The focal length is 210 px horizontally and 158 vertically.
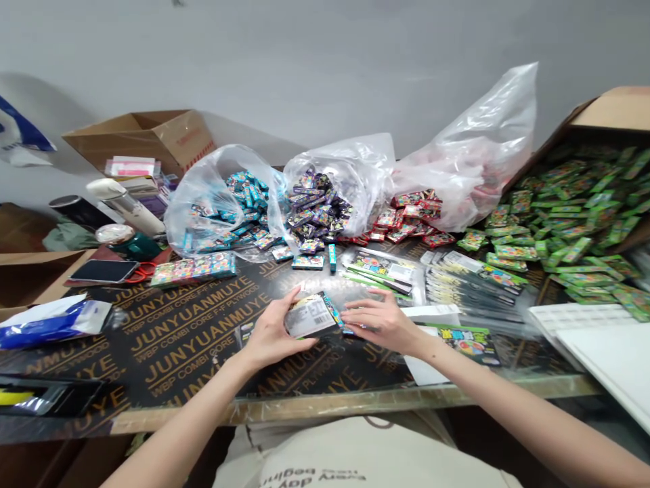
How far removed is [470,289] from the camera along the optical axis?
517 millimetres

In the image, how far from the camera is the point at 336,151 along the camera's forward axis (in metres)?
0.59

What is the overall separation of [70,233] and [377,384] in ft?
5.68

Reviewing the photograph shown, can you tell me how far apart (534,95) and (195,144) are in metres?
1.06

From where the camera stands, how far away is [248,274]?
1.858ft

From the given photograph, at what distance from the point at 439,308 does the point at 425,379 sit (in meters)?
0.17

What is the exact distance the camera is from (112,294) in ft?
1.74

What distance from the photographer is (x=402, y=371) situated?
1.304 ft

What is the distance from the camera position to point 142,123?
87.7cm

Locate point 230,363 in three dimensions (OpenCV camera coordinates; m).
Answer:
(-0.129, 0.216, 0.289)

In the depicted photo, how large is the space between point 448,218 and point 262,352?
589mm

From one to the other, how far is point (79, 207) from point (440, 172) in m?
0.91

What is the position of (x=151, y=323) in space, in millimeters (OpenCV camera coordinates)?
(-388, 236, 464)

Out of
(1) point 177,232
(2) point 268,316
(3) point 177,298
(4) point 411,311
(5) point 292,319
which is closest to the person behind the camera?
(2) point 268,316

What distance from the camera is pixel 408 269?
0.56 m

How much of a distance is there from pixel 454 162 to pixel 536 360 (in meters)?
0.56

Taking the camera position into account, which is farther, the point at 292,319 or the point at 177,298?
the point at 177,298

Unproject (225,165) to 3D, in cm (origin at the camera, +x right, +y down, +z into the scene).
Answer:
(-37.9, -39.5, 79.4)

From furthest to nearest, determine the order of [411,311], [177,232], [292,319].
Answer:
[177,232], [411,311], [292,319]

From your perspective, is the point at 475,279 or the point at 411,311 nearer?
the point at 411,311

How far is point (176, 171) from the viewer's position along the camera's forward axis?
0.72 meters

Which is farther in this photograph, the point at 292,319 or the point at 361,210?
the point at 361,210

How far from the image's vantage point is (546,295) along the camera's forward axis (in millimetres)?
533
